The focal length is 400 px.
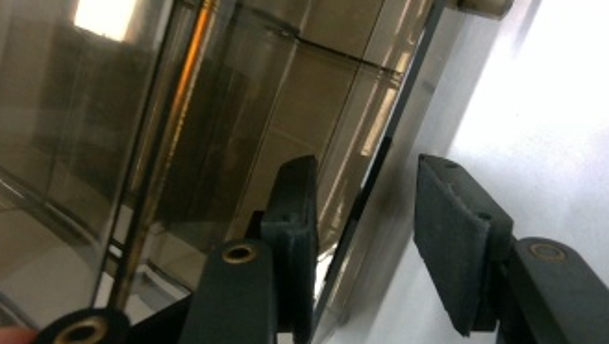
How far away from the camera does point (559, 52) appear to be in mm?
100

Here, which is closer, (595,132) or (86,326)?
(86,326)

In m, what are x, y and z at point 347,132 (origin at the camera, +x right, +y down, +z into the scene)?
(0.011, -0.010, 0.104)

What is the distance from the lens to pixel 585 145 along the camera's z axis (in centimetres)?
9.8

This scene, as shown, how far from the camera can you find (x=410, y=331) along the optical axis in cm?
12.2

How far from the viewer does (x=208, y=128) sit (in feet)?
0.39

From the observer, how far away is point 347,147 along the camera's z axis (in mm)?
104

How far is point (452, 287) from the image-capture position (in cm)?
7.2

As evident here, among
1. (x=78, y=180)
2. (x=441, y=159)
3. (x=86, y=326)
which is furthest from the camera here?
(x=78, y=180)

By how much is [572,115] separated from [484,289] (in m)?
0.06

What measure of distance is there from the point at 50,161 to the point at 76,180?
12 mm

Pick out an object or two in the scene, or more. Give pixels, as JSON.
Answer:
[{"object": "lid", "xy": [378, 180]}]

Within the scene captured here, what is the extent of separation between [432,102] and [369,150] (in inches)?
0.77

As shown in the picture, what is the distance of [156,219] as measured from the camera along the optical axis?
0.431ft

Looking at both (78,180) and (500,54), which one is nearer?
(500,54)

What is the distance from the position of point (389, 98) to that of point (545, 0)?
0.166 feet

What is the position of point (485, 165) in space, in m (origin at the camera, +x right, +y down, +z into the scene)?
(0.051, -0.002, 0.109)

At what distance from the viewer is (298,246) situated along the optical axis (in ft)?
0.24
